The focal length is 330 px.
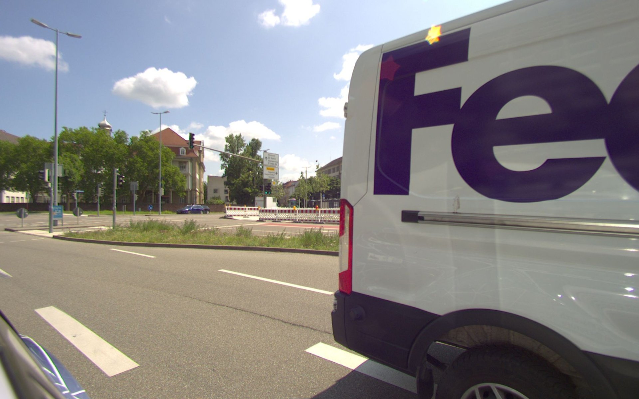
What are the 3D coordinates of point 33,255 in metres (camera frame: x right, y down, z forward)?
(-8.32, 1.64, 9.82)

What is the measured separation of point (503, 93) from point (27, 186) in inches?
3581

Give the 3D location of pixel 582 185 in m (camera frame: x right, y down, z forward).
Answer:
(1.14, -0.06, 1.41)

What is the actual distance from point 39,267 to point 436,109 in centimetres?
964

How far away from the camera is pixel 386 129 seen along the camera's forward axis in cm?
203

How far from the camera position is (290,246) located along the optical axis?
989 centimetres

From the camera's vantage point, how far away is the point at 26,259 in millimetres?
9026

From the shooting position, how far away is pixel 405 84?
77.1 inches

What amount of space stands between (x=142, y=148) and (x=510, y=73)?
278 feet

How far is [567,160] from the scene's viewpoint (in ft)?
4.79

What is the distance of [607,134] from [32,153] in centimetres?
9559

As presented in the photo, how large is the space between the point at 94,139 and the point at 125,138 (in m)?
6.17

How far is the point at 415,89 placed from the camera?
192cm

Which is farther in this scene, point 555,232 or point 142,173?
point 142,173

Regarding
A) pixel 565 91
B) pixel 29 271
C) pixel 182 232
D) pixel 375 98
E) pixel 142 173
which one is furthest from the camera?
pixel 142 173

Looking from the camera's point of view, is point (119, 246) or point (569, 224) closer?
point (569, 224)

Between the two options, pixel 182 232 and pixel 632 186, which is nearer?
pixel 632 186

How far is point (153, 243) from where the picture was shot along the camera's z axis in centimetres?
1141

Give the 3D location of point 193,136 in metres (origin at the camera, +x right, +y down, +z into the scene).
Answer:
(-8.60, -4.30, 23.55)

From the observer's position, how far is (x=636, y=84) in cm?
131

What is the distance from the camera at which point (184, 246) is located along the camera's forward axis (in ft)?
35.2

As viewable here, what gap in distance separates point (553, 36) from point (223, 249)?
9826 mm

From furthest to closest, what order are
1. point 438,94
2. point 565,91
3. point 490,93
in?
point 438,94 → point 490,93 → point 565,91
